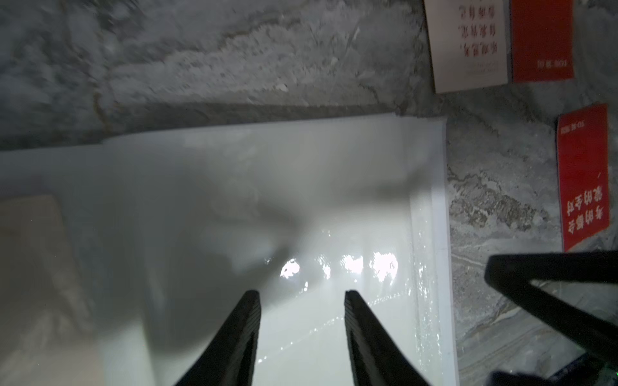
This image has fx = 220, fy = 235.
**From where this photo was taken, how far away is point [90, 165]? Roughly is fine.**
10 cm

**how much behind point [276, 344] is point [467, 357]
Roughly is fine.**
8 cm

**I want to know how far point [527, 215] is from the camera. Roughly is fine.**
22 cm

